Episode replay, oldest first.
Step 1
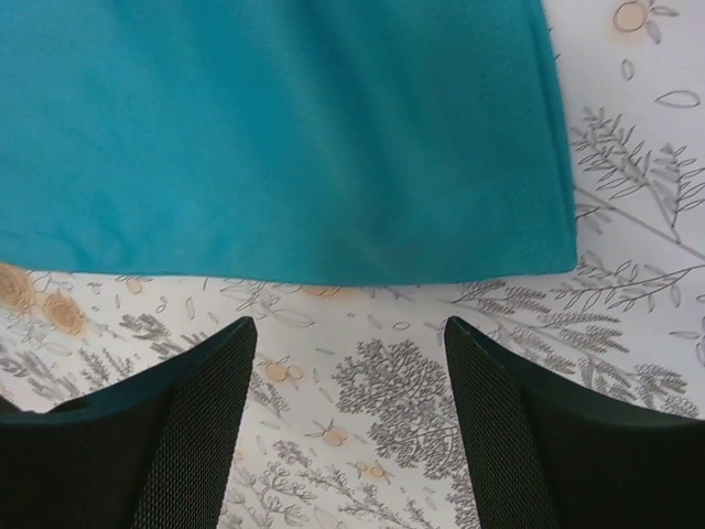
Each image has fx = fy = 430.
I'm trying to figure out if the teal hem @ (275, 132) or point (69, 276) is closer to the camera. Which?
the teal hem @ (275, 132)
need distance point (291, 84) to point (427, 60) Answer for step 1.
5.2 cm
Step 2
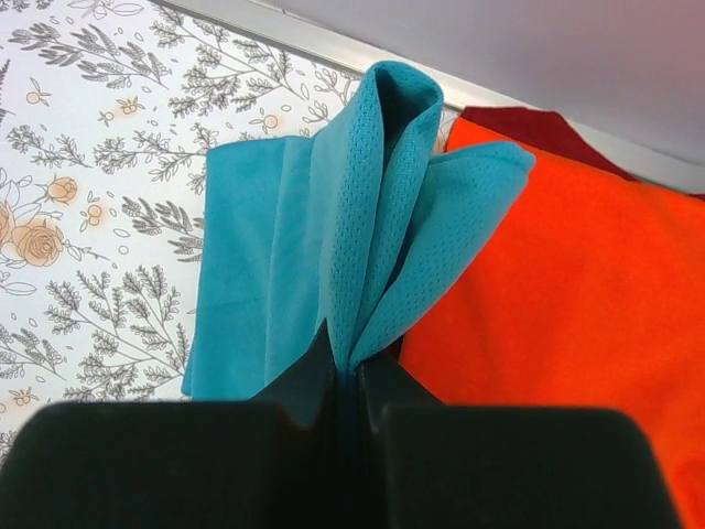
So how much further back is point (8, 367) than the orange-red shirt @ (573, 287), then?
3.7 cm
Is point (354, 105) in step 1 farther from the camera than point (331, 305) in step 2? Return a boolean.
true
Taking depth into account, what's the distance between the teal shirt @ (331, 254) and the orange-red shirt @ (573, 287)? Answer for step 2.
19.0 cm
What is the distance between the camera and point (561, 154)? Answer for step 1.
14.7 cm
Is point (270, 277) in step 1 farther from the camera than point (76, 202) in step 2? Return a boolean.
false
